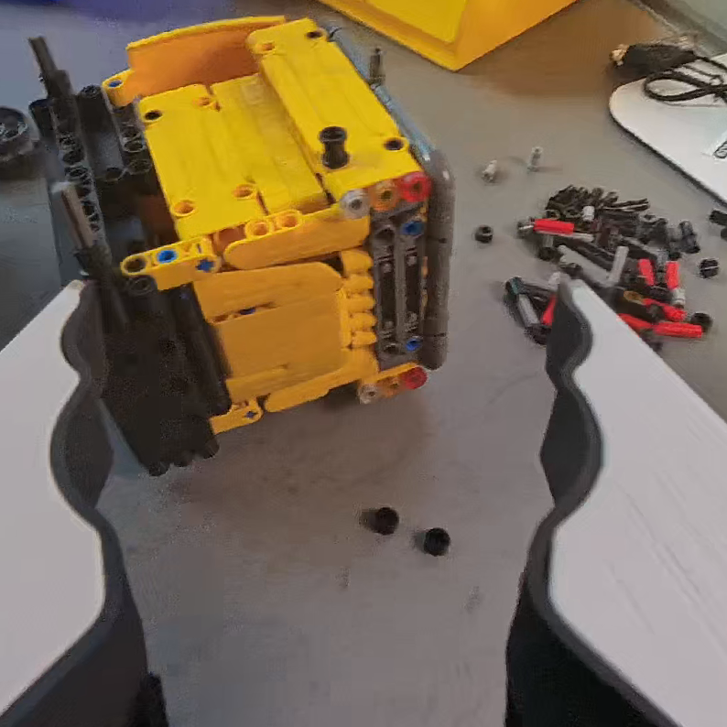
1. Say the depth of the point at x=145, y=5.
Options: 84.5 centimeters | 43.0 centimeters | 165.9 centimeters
43.0 centimeters
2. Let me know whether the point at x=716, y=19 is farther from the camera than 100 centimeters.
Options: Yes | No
No
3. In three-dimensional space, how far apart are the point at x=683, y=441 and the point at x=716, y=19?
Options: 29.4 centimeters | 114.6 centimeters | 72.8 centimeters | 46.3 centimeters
46.3 centimeters
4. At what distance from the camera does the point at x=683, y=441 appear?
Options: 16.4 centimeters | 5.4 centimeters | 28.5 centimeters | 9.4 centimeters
9.4 centimeters
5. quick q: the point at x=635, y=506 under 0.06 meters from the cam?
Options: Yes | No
No
